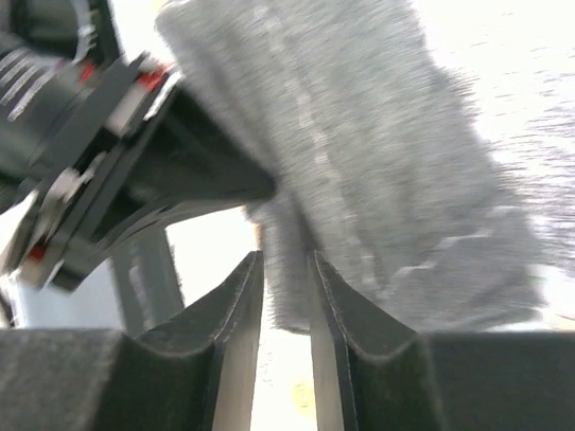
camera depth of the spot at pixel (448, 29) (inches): 7
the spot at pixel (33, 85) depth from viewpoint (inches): 6
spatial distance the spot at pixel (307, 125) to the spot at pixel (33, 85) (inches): 5
